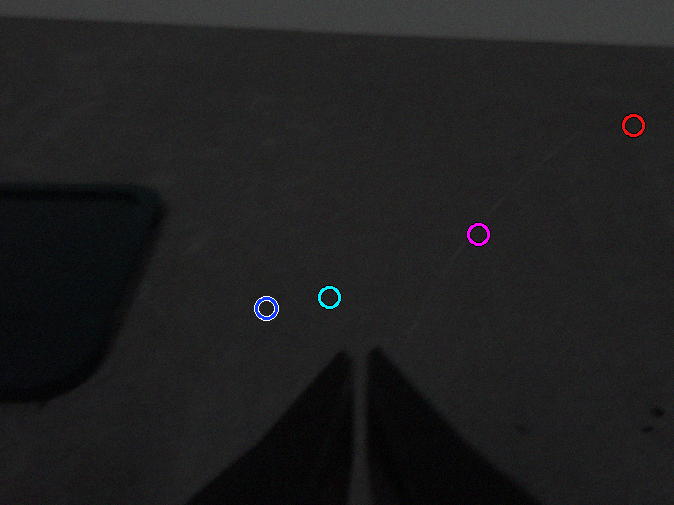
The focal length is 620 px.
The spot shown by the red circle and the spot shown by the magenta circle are 23.2 centimetres apart.
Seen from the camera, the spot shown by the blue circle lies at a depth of 30.8 centimetres.
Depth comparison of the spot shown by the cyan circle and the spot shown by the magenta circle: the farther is the spot shown by the magenta circle.
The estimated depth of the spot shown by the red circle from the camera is 50.4 centimetres.
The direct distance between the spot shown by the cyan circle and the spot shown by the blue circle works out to 3.2 centimetres.
